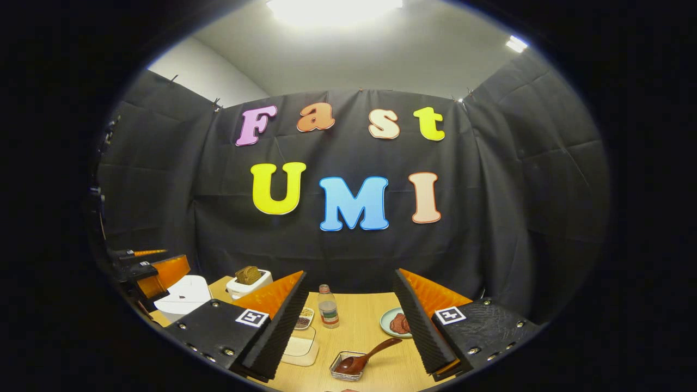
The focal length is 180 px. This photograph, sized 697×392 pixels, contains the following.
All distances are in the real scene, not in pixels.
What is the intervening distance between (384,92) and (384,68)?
1272 millimetres

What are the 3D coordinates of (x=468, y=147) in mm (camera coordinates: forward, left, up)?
(912, -773, 380)

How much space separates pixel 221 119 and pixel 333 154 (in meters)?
0.872

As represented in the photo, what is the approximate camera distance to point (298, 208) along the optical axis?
914 millimetres

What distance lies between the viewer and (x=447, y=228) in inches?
33.90

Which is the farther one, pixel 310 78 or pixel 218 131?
pixel 310 78

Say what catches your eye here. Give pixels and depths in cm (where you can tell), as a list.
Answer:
- small glass holder (344, 371)
- small bottle (328, 307): 46.0 cm
- wooden spoon (366, 357)

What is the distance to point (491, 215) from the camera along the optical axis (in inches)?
28.69

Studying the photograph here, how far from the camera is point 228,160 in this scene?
0.853 meters

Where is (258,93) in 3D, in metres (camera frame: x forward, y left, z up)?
(1.879, 1.363, 1.783)

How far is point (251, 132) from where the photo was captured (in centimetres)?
89.5

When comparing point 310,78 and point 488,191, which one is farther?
point 310,78

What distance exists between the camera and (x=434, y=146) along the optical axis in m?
0.947

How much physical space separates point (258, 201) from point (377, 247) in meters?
0.708

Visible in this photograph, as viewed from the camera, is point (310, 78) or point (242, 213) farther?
point (310, 78)

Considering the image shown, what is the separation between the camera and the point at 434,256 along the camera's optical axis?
84.1cm

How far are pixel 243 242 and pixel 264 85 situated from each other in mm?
2515

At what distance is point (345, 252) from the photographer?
879 millimetres
